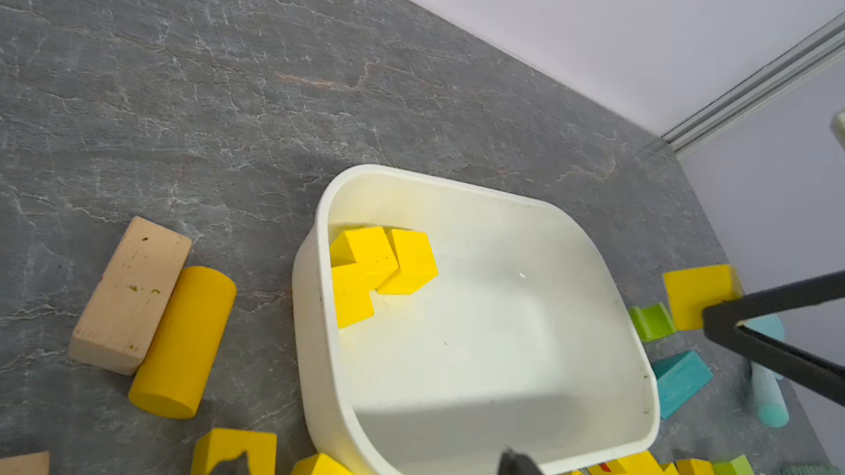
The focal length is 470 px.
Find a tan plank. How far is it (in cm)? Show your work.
Pixel: (117, 325)
Endpoints: (98, 285), (163, 312)
Span in pixels = √((163 − 98)² + (312 − 285)²) = 70 px
Physical span ≈ 2.9 cm
Depth = focal length × physical span ÷ span in pixels = 470 × 2.9 ÷ 70 = 19.5 cm
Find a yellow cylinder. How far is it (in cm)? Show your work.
Pixel: (173, 371)
Endpoints: (156, 332), (216, 353)
Span in pixels = √((216 − 156)² + (353 − 332)²) = 64 px
Physical span ≈ 2.8 cm
Depth = focal length × physical span ÷ span in pixels = 470 × 2.8 ÷ 64 = 20.6 cm
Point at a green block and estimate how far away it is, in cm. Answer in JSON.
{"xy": [653, 322], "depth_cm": 44.1}
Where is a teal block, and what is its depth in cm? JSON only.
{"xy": [681, 371], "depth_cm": 41.2}
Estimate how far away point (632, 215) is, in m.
0.591
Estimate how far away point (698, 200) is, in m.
0.766
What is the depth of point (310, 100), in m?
0.373
